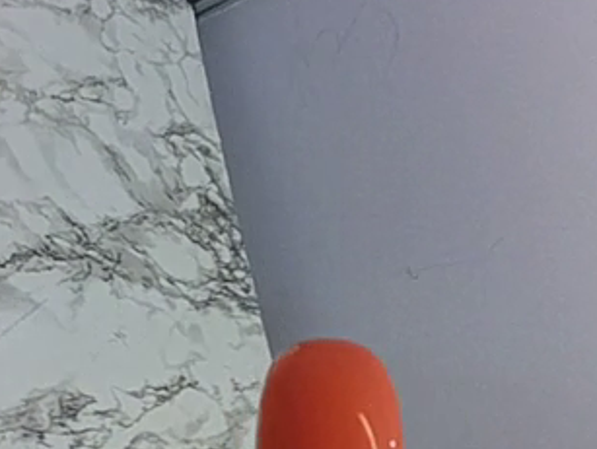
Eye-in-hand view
Distance of the point at [508, 193] relative to the point at [294, 199]?
A. 6.1 centimeters B. 26.5 centimeters C. 55.3 centimeters D. 12.7 centimeters
Answer:
B. 26.5 centimeters
Estimate depth: the point at [294, 199].
A. 40.6 centimeters B. 82.5 centimeters
Answer:
B. 82.5 centimeters
From the camera's point of view, which is nearer: the point at [280, 238] or the point at [518, 253]?
A. the point at [518, 253] B. the point at [280, 238]
Answer:
A. the point at [518, 253]
